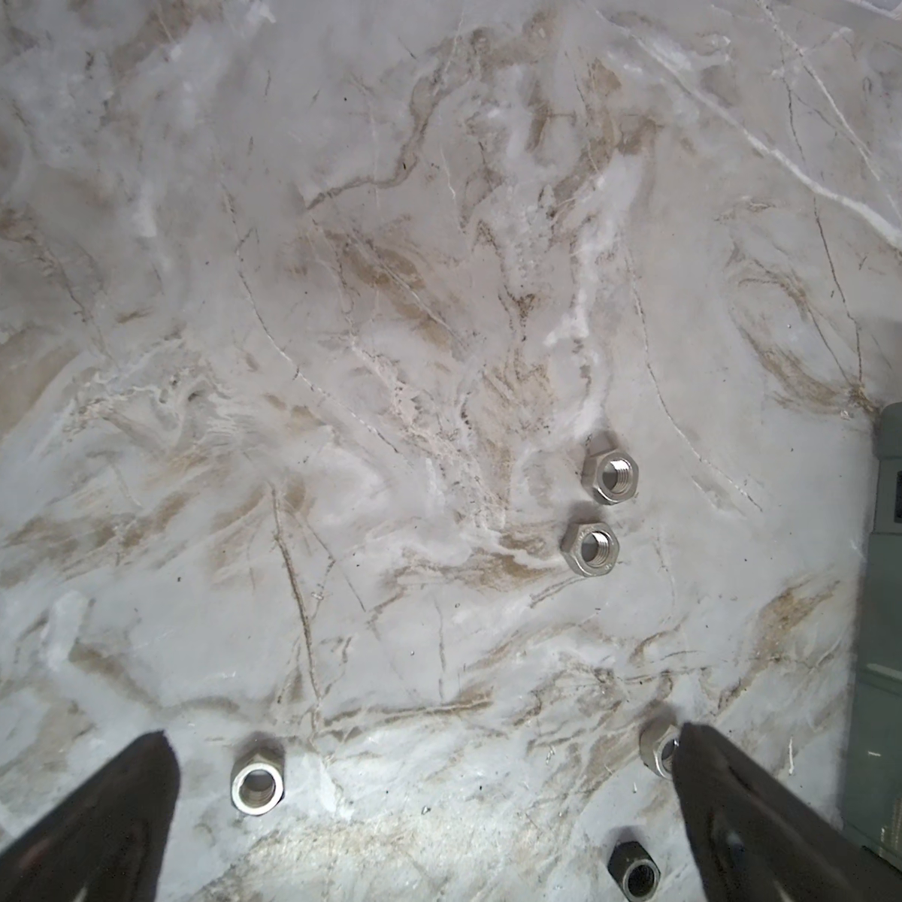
Prompt: Judging by the photo, are the gripper fingertips left of the small black nut @ <631, 866> or right of it?
Response: left

Prompt: Taking the silver nut @ <591, 543> as the starting point, is the small black nut @ <631, 866> up or down in the frame?
Response: down

Prompt: Could you check whether the gripper is right or left of the silver nut @ <591, 543> in this image?
Response: left

Prompt: If the gripper travels 0.12 m the way it's pointing, do its fingertips stop short of the point level with the silver nut @ <591, 543>? Answer yes or no.
Response: yes

